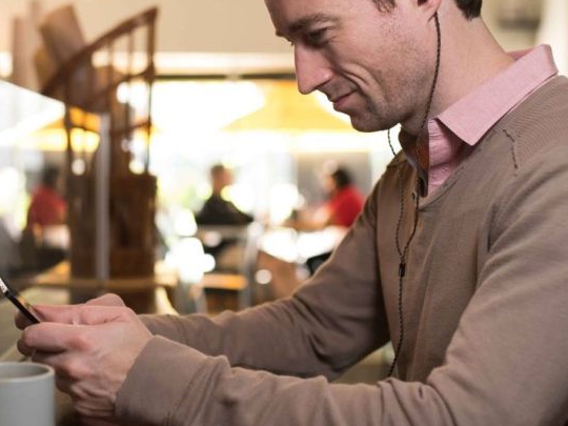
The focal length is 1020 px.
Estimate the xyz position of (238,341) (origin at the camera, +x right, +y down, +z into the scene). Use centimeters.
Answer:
(-5, 15, 122)

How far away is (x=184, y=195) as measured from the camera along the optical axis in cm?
1022

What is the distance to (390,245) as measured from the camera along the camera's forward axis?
1.25 meters

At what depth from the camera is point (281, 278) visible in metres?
2.26

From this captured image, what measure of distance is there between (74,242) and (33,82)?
397 millimetres

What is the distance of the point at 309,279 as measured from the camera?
53.9 inches

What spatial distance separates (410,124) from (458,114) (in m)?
0.11

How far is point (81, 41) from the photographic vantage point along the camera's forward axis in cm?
219

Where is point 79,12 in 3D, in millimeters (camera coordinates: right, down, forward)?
(-1660, -1630, 8270)

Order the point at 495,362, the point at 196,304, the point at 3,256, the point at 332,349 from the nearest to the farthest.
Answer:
the point at 495,362 → the point at 332,349 → the point at 3,256 → the point at 196,304

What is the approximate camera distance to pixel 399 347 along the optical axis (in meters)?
1.20

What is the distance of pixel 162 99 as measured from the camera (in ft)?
31.9

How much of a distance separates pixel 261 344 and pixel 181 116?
874 cm

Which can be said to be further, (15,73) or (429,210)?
(15,73)

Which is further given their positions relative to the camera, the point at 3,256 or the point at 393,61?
the point at 3,256

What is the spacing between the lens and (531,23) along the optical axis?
8.52 metres

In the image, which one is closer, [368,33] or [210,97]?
[368,33]

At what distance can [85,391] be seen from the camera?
0.85m

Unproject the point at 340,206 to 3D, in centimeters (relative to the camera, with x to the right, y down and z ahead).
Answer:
(42, -5, 768)

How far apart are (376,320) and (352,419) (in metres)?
0.56

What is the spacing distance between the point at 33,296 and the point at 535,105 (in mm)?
1073

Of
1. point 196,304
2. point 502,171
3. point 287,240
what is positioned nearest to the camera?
point 502,171

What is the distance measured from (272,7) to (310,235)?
29.4 feet
